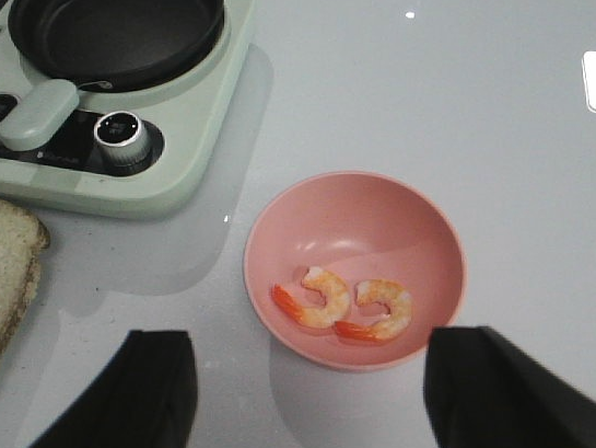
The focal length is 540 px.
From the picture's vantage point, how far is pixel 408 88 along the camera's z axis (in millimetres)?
486

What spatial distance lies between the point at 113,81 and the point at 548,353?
35.3 cm

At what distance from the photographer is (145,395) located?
90mm

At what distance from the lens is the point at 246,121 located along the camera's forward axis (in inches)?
18.33

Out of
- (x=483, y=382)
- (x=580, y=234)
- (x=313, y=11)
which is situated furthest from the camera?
(x=313, y=11)

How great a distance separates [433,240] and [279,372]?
0.13 metres

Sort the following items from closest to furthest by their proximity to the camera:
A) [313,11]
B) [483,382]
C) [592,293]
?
1. [483,382]
2. [592,293]
3. [313,11]

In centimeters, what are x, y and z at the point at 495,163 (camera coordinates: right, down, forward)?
(16.1, -4.9, 44.0)

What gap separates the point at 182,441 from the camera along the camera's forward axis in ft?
0.34

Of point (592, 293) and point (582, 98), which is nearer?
point (592, 293)

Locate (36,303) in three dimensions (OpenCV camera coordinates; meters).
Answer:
(-0.183, 0.056, 0.380)

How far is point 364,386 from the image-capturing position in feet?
1.14

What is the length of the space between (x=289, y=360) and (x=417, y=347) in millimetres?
92

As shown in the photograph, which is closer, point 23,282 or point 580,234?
point 23,282

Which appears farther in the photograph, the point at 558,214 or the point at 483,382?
the point at 558,214

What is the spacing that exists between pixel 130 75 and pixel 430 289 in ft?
0.85

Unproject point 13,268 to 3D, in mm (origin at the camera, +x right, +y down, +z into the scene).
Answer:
(-185, 29, 353)

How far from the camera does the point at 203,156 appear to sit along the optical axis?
0.38 metres

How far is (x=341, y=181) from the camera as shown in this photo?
14.28 inches

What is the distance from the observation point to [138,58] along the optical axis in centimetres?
42.0

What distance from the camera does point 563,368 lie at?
35.1cm

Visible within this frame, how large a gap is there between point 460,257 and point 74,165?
0.853ft

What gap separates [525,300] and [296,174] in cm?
19.4
